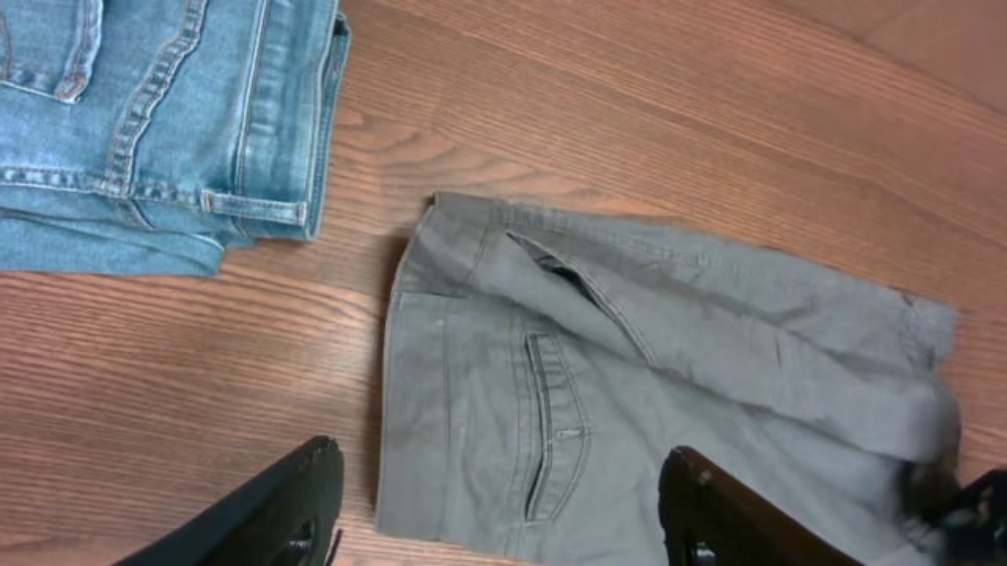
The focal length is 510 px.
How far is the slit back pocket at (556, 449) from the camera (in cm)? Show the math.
Real size ≈ 12.2 cm
Opposite edges: (556, 337), (556, 518)
Size in the image = 518 - 337 = 181 px
Distance = focal length · real size / size in the image = 510 · 12.2 / 181 = 34.4 cm
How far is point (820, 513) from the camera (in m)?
0.418
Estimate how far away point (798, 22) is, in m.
0.514
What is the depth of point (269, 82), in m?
0.269
